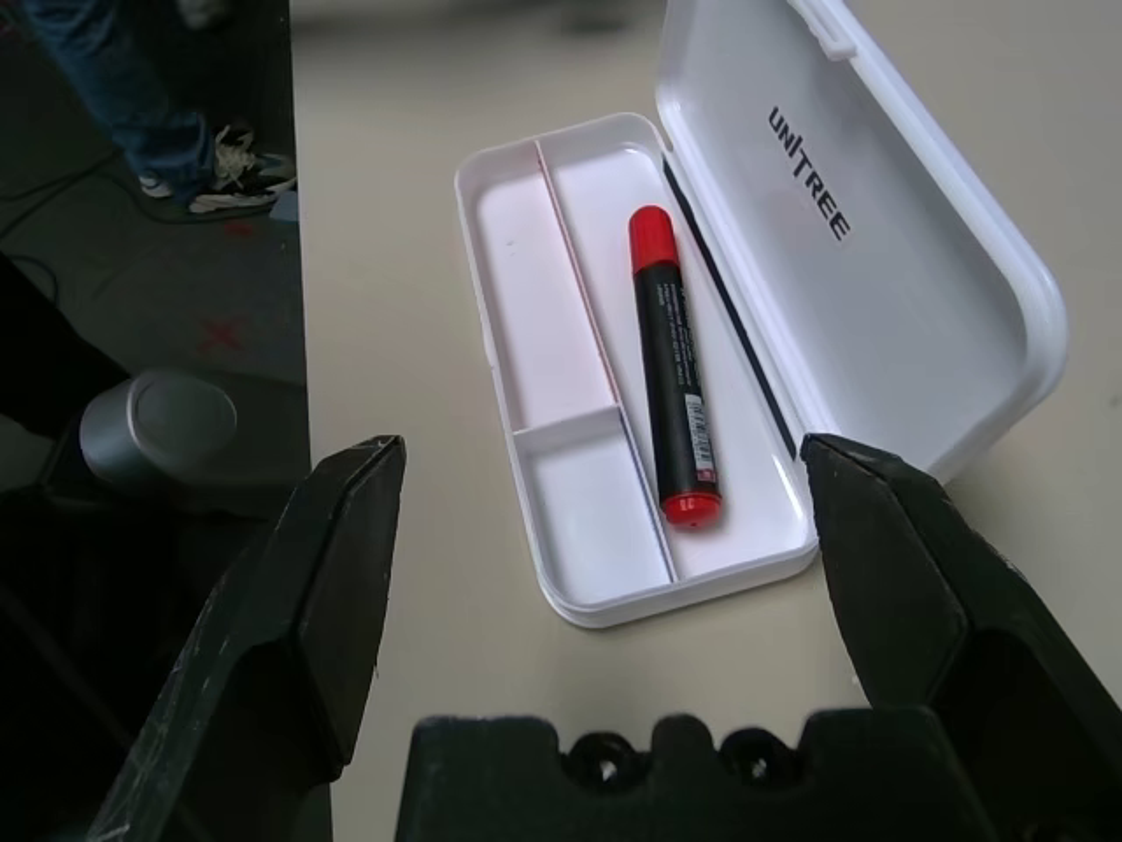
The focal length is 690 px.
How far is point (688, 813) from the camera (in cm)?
5.4
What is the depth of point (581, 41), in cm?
33.6
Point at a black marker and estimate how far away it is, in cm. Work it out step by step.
Location: (670, 388)
Edge pixels: (644, 372), (696, 363)
Size in the image = √((696 - 644)² + (372 - 363)²) = 53 px
Actual size ≈ 1.7 cm
Depth = focal length · actual size / size in the image = 690 · 1.7 / 53 = 22.1 cm
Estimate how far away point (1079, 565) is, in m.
0.191
